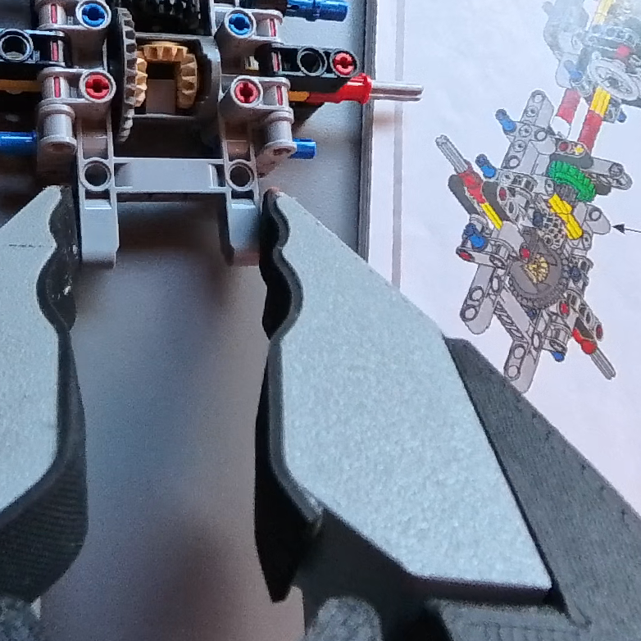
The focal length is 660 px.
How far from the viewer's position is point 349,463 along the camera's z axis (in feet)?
0.26

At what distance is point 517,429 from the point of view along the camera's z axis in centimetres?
8.8

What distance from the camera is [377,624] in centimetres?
7.0

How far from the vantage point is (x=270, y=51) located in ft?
0.47

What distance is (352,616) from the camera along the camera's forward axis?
6.5 centimetres

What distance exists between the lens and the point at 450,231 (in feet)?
0.59

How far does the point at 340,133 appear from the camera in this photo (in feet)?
0.58
